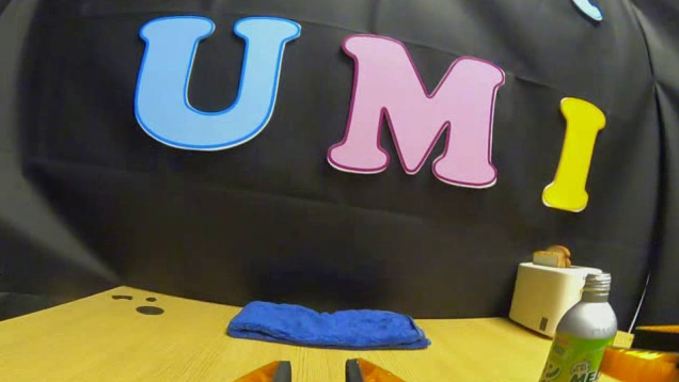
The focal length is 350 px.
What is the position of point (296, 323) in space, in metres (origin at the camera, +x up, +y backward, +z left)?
(-0.272, -0.580, 0.077)

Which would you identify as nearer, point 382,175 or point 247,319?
point 247,319

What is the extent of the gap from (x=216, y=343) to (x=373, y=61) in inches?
26.87

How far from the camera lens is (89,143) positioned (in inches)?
23.29

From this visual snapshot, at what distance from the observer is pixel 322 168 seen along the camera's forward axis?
68.8 centimetres

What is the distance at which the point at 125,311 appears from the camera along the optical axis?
517 mm

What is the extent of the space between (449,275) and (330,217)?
313 mm

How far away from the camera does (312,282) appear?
695mm

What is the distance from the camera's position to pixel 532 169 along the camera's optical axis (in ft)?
2.439

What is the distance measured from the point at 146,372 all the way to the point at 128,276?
17.14 inches

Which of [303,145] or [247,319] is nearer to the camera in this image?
[247,319]

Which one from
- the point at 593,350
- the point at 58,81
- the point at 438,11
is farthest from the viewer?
the point at 438,11

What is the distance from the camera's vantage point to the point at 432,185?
0.717 m

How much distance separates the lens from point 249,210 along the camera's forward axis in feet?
2.214

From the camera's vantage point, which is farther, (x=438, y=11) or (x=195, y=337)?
(x=438, y=11)

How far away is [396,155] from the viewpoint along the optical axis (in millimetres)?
706

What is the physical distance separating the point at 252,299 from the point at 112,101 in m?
0.574

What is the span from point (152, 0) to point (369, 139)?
0.644m

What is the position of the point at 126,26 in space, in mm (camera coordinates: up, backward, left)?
(441, -593, 482)

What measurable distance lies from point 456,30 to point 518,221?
547 mm

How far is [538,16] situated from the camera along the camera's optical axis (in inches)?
29.36

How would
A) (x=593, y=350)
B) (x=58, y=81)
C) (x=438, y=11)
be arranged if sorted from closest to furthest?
(x=593, y=350), (x=58, y=81), (x=438, y=11)

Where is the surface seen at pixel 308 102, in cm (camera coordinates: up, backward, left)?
(20.4, -68.1, 6.3)
